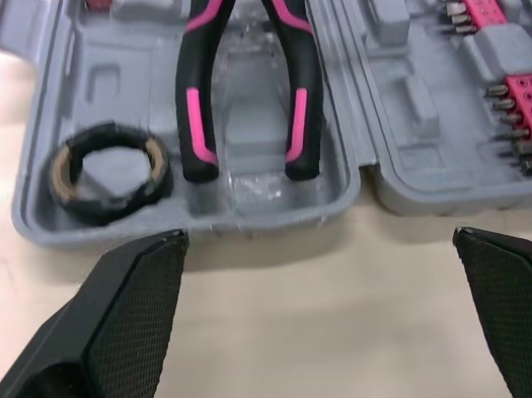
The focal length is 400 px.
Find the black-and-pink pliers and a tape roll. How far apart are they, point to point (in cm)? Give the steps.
Black-and-pink pliers: pixel (201, 73), depth: about 13.8 cm
Tape roll: pixel (106, 169), depth: about 15.3 cm
Difference in the image plane: about 5.1 cm
Depth difference = 15.3 - 13.8 = 1.5 cm
Distance = sqrt(difference in the image plane^2 + depth difference^2) = sqrt(5.1^2 + 1.5^2) = 5.3 cm
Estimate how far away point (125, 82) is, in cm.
17.3
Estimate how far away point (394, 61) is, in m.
0.183
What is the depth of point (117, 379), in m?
0.063
